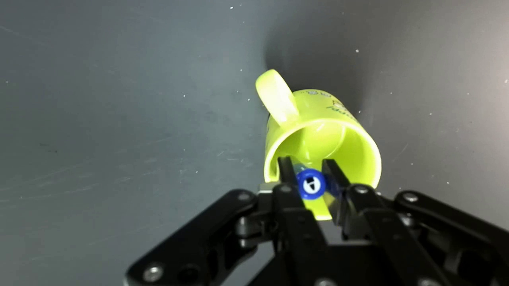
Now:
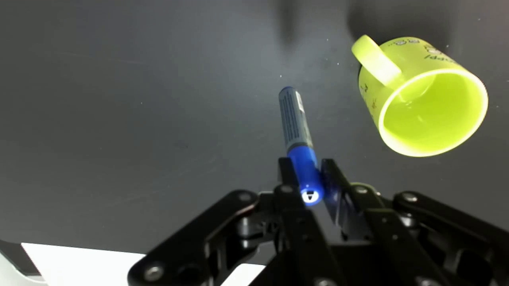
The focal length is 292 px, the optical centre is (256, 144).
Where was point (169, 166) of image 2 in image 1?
[24, 172]
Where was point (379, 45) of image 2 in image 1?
[292, 90]
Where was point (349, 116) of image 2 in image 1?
[252, 161]
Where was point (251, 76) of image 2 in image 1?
[149, 86]
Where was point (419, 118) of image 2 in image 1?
hidden
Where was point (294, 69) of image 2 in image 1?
[200, 91]
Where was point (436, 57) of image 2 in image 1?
[337, 110]
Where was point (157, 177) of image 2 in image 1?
[5, 182]
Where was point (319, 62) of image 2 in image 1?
[228, 91]
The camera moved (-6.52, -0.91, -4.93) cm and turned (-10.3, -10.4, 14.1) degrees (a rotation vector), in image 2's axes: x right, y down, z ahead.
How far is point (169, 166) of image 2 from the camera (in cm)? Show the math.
Same point in image 1: (24, 172)
Lens distortion: small
Corrected for the turn = (24, 172) rotated by (10.3, 10.4, -14.1) degrees = (108, 162)
Shift in x = 108 - 169 = -61 px
Pixels from centre = 108 - 256 = -148 px
Depth = (focal length * move right - pixels from centre * move ahead) / shift = (292 * (-6.52) - (-148) * (-4.93)) / (-61) = (-1903.84 - 729.64) / (-61) = -2633.48 / (-61) = 43.2 cm
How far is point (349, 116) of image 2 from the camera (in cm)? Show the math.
Same point in image 1: (252, 161)
Lens distortion: small
Corrected for the turn = (252, 161) rotated by (10.3, 10.4, -14.1) degrees = (303, 102)
Shift in x = 303 - 349 = -46 px
Pixels from centre = 303 - 256 = 47 px
Depth = (focal length * move right - pixels from centre * move ahead) / shift = (292 * (-6.52) - 47 * (-4.93)) / (-46) = (-1903.84 - (-231.71)) / (-46) = -1672.13 / (-46) = 36.4 cm
